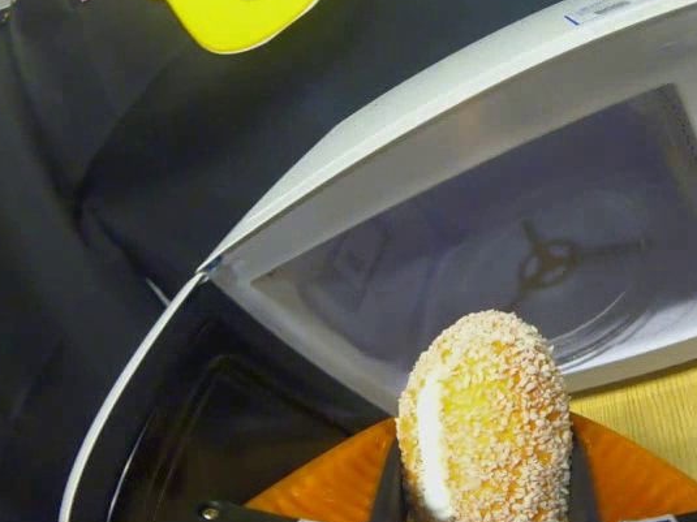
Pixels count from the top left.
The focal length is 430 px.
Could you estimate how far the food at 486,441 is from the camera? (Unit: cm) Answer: 9.9
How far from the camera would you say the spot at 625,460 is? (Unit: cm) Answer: 8.8
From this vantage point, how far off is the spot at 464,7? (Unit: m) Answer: 0.428
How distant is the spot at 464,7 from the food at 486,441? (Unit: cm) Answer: 54.5
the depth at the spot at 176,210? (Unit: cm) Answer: 73.4
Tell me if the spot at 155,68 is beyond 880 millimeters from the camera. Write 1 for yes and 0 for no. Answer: 0
